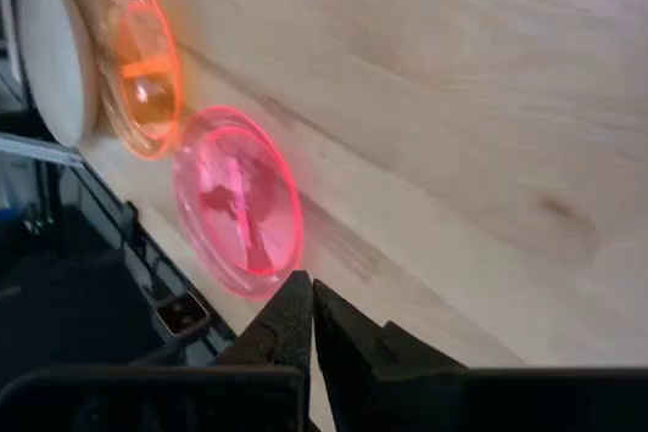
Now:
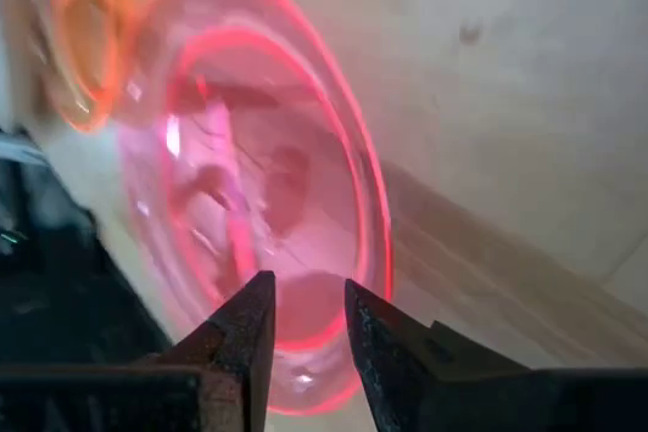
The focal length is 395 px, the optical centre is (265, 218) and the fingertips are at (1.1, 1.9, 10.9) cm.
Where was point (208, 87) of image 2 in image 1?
[228, 150]
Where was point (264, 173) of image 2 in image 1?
[254, 193]
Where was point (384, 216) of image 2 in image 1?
[301, 214]
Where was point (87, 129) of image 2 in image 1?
[146, 156]
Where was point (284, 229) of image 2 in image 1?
[261, 218]
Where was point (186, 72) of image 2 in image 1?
[217, 141]
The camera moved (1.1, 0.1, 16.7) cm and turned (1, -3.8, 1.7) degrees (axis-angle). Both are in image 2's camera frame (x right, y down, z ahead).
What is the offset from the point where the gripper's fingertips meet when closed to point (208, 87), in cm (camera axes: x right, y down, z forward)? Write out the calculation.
Match in image 1: (228, 150)
Lens distortion: small
Without the rotation = (228, 150) rotated by (-1, 3.8, -1.7) degrees = (252, 158)
Disparity in y = 158 - 87 = 71 px
Pixels from centre = 158 - 218 = -60 px
Depth = (focal length * move down - pixels from centre * move ahead) / disparity = (395 * 0.1 - (-60) * 16.7) / 71 = (39.5 - (-1002)) / 71 = 1041.5 / 71 = 14.7 cm
Right of the camera = (x - centre x) * depth / focal length = (208 - 265) * 14.7 / 395 = -2.1 cm
Down from the camera = (y - centre y) * depth / focal length = (87 - 218) * 14.7 / 395 = -4.9 cm
Offset = (right, down, depth) - fingertips = (-2.1, -4.9, 14.7) - (1.1, 1.9, 10.9) = (-3.2, -6.8, 3.8) cm
Is that point where the fingertips would close? no
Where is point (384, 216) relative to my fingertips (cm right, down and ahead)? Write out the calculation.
Match in image 1: (301, 214)
Lens distortion: small
Without the rotation = (301, 214) rotated by (-1, 3.8, -1.7) degrees = (328, 219)
Disparity in x = 328 - 384 = -56 px
Pixels from centre = 328 - 265 = 63 px
Depth = (focal length * move right - pixels from centre * move ahead) / disparity = (395 * 1.1 - 63 * 16.7) / (-56) = (434.5 - 1052.1) / (-56) = -617.6 / (-56) = 11.0 cm
Right of the camera = (x - centre x) * depth / focal length = (384 - 265) * 11.0 / 395 = 3.3 cm
Down from the camera = (y - centre y) * depth / focal length = (216 - 218) * 11.0 / 395 = -0.1 cm
Offset = (right, down, depth) - fingertips = (3.3, -0.1, 11.0) - (1.1, 1.9, 10.9) = (2.2, -2.0, 0.1) cm
Is that point where the fingertips would close? maybe
